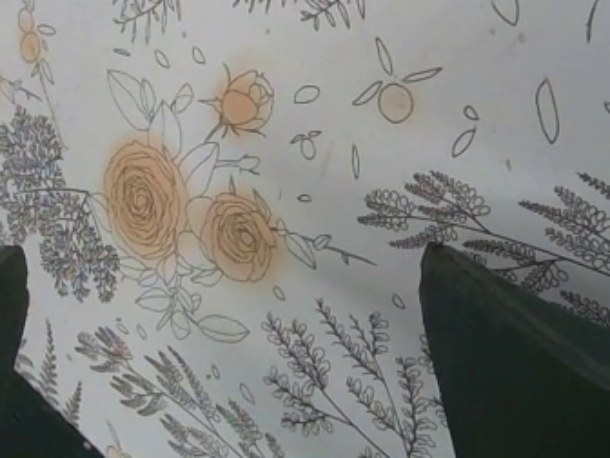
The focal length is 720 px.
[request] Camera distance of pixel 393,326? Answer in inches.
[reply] About 7.2 in from the camera.
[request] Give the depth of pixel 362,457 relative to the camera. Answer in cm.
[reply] Close to 19.8 cm.
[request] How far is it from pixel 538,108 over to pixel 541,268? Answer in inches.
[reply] Estimated: 1.3 in.
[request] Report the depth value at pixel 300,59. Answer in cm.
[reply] I'd say 18.2 cm.
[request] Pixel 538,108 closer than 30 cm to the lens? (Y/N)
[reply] Y
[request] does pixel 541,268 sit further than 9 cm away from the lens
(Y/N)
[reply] Y
